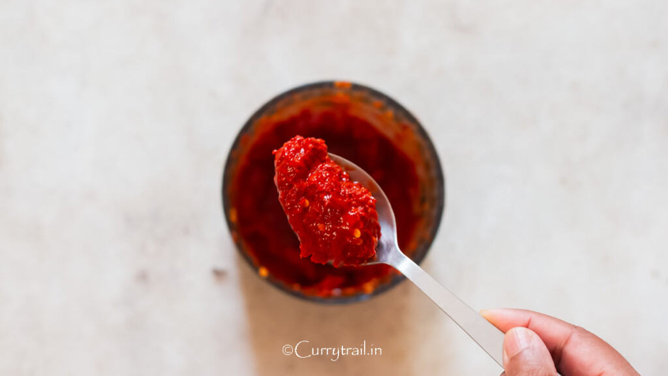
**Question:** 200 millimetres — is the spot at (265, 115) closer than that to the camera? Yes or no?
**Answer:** No

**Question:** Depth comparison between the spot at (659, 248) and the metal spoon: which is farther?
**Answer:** The spot at (659, 248)

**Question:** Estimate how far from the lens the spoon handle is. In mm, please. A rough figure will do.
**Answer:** ~302 millimetres

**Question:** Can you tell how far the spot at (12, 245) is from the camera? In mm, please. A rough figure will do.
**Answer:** ~376 millimetres

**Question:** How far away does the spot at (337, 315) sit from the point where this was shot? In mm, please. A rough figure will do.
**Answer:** ~371 millimetres

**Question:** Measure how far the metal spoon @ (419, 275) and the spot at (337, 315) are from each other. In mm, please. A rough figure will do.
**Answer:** ~71 millimetres

